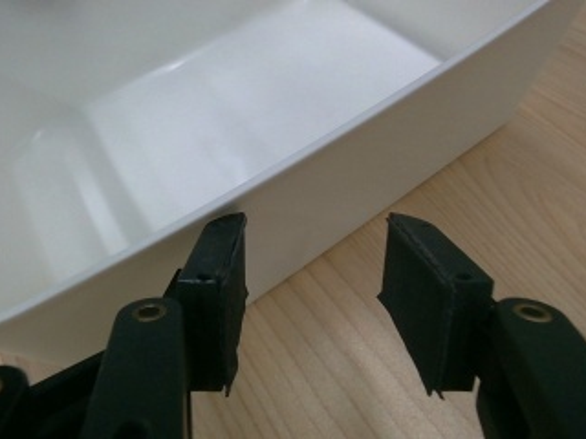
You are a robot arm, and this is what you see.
| distance from pixel (275, 310) to the bin at pixel (334, 192) | 6.9 cm |
| distance from pixel (279, 203) to pixel (195, 251) | 3.7 cm |
| distance from pixel (572, 57) to pixel (528, 249) | 14.1 cm |
| distance from pixel (515, 311) to pixel (32, 196) | 24.7 cm |
| range to pixel (279, 203) | 11.1 cm |
| sensor-to-bin at pixel (334, 192) distance | 13.7 cm |
